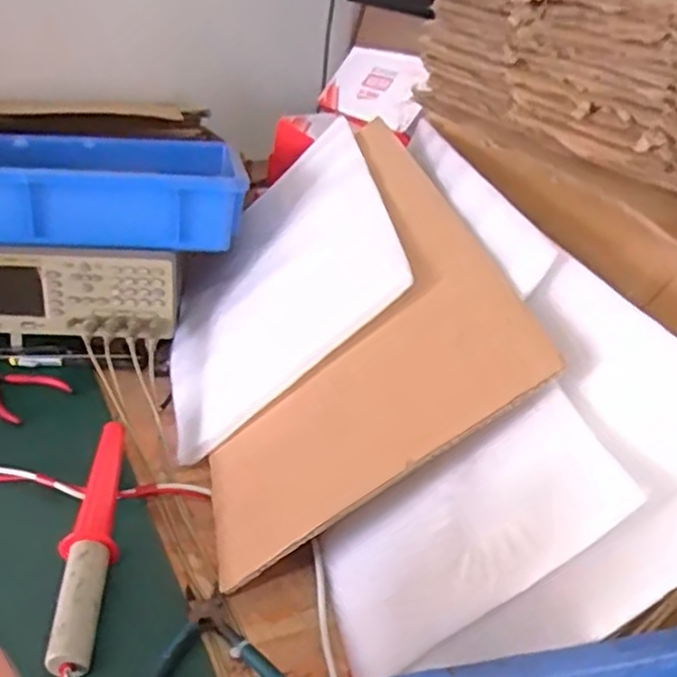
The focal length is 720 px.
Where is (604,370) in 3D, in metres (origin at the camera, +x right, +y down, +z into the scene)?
(0.158, 0.023, 0.464)

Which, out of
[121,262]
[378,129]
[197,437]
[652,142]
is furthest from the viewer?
[378,129]

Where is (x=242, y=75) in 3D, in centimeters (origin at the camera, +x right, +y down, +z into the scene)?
(-21.9, -55.9, 163.7)

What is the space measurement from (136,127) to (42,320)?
0.393 m

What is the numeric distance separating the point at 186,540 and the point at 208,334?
9.99 inches

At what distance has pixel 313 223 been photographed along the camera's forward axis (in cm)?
74.3

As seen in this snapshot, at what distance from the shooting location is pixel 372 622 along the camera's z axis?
18.33 inches

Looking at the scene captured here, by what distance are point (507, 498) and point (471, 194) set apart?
28.4cm

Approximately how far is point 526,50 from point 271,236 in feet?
1.022

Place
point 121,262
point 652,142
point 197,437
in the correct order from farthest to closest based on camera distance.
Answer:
point 121,262
point 197,437
point 652,142

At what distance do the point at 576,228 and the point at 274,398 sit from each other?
0.889 ft

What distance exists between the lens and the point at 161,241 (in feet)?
2.407

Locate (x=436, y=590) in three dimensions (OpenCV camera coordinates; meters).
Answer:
(0.061, 0.162, 0.451)

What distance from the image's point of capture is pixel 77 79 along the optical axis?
1.361m

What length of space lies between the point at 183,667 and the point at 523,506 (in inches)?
9.60

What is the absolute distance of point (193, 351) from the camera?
747mm

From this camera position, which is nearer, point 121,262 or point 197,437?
point 197,437

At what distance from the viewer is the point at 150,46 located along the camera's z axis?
1.413 m

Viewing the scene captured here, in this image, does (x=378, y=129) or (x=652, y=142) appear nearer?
(x=652, y=142)

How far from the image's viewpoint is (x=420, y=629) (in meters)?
0.441

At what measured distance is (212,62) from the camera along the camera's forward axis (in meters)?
1.561

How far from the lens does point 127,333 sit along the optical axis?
2.333ft

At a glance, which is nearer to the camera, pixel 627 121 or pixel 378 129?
pixel 627 121
